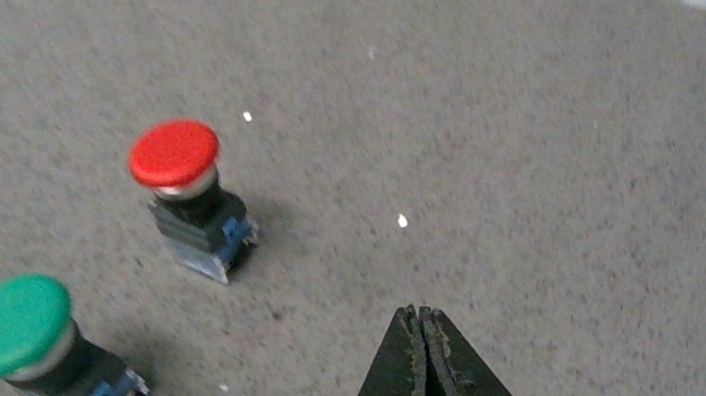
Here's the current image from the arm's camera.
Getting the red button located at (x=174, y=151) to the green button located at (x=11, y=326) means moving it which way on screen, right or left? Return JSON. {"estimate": "left"}
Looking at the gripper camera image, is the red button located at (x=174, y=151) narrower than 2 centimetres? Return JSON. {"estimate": false}
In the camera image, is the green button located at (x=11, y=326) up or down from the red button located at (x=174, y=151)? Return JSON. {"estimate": "down"}
